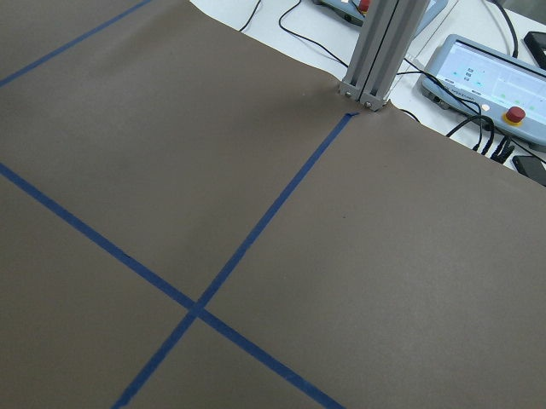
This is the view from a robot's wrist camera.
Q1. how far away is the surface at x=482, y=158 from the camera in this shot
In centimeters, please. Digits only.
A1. 54.8

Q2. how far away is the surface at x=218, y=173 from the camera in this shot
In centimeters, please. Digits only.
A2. 48.0

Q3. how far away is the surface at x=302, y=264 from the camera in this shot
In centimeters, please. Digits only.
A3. 42.6

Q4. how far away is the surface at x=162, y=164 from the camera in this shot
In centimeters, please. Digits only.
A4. 47.9

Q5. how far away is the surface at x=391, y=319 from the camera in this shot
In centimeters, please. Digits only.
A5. 40.3

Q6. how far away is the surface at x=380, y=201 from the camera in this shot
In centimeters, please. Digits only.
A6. 48.6

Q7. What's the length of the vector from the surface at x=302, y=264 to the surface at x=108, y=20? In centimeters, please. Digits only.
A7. 50.0

